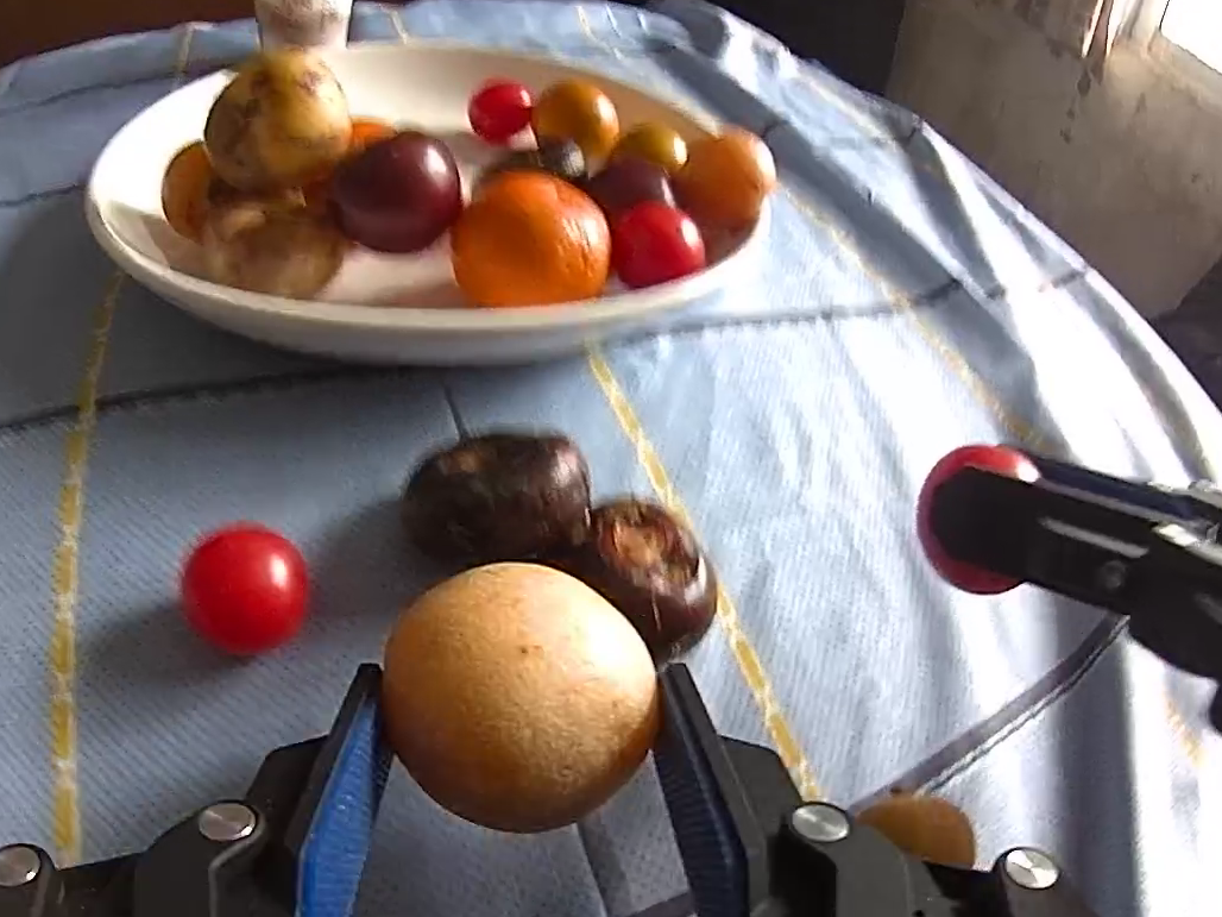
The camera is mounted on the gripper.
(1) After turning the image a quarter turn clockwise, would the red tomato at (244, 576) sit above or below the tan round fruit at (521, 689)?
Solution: above
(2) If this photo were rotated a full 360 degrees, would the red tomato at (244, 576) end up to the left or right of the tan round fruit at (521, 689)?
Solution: left
